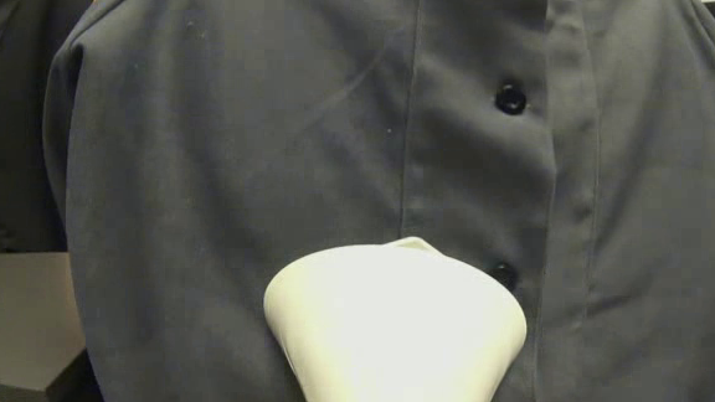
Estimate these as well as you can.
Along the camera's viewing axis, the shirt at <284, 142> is 0.174 m out.
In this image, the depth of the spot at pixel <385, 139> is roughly 0.178 m.
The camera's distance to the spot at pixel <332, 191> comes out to 0.173 m.
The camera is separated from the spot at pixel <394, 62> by 0.179 m.
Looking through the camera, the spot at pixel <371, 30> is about 0.178 m away.
